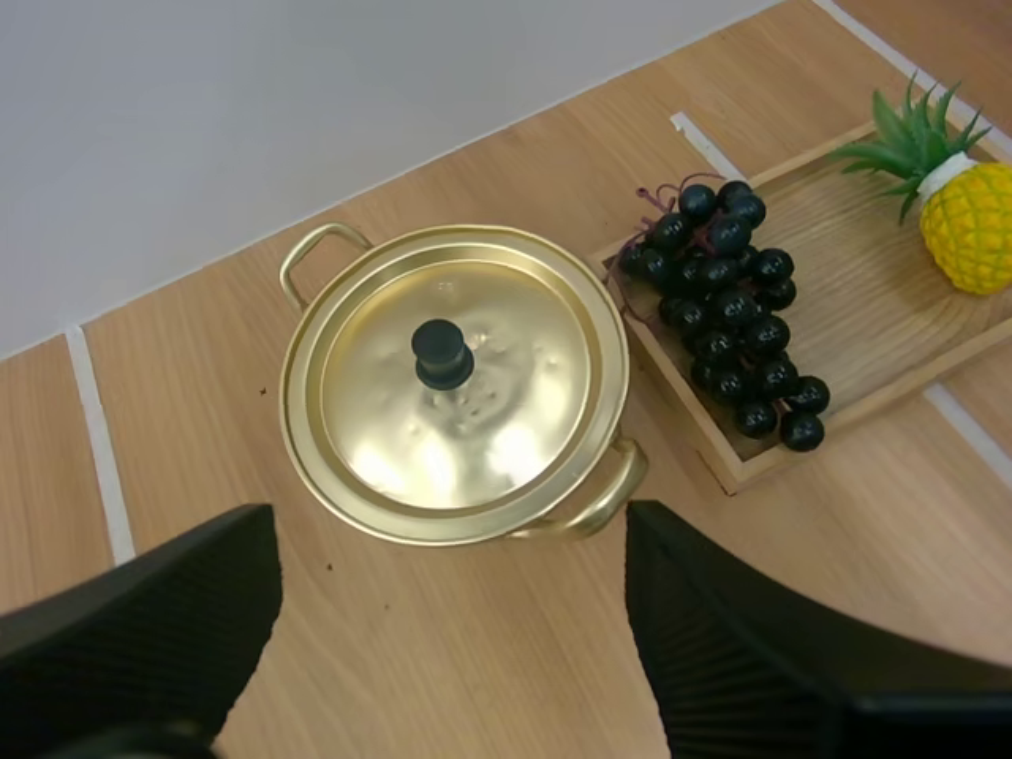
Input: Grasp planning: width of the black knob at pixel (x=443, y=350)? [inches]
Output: 1.0 in.
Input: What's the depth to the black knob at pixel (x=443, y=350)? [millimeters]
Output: 270 mm.
